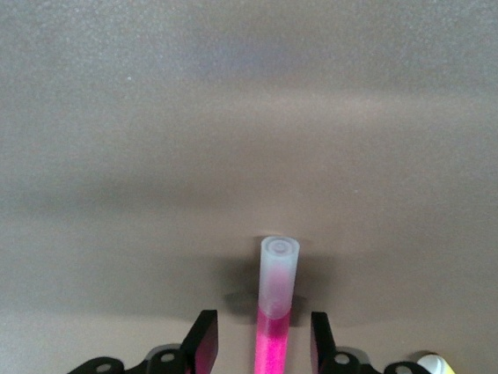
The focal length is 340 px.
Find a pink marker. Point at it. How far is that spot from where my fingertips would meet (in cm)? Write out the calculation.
Where the fingertips would meet: at (262, 343), depth ≈ 16.4 cm
Pink marker: at (271, 353), depth ≈ 16.9 cm
Forward = object depth − fingertip depth = 16.9 − 16.4 = 0.5 cm
Right of the fingertips ≈ 0.4 cm
Down from the fingertips ≈ 0.7 cm
Distance = √(forward² + right² + down²) = √(0.5² + 0.4² + 0.7²) = 0.9 cm
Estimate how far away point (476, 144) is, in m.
0.120
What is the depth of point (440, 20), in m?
0.101
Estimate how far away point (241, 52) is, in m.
0.108
